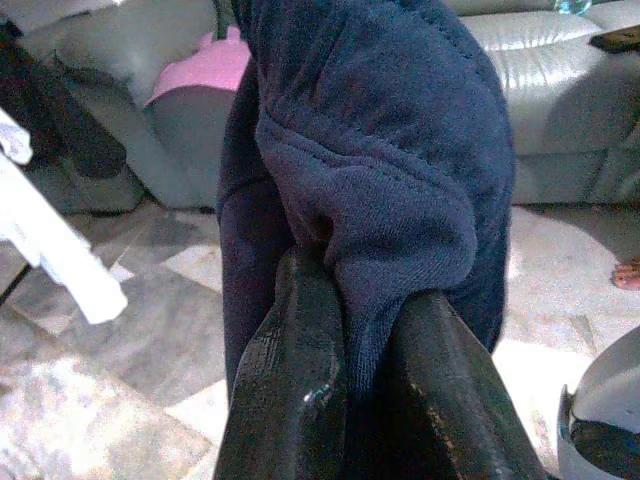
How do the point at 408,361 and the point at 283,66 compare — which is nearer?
the point at 408,361

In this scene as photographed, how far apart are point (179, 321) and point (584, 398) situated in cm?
88.3

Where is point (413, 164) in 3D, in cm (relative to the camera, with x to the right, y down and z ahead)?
(1.7, -1.4, 7.7)

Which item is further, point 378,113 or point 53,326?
point 53,326

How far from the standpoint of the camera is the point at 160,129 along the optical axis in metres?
0.999

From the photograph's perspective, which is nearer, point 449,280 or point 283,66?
point 449,280

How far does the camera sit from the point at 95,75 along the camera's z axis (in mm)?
945

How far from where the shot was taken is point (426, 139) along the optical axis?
80 mm

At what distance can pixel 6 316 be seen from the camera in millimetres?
1122

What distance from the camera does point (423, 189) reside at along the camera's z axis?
74 millimetres

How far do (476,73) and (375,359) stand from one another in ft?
0.207

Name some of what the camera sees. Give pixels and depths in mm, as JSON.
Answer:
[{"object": "garment", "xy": [380, 180], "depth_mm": 74}]

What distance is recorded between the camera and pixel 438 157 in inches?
3.14

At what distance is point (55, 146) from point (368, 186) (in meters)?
0.968

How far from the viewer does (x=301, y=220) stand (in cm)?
9.4

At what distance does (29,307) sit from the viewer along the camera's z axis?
3.716 ft

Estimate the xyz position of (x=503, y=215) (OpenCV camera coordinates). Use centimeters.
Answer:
(4.3, -0.6, 9.7)

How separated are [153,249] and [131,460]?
0.588 meters
